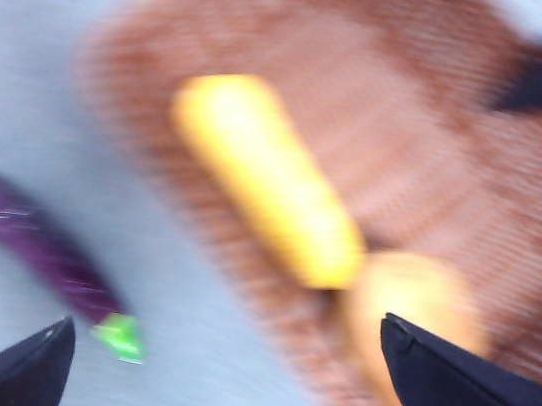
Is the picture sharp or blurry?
Blurry
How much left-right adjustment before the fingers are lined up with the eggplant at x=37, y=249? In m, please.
0.129 m to the left
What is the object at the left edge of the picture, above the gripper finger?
A purple eggplant with a green end
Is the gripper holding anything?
No, nothing between its fingers
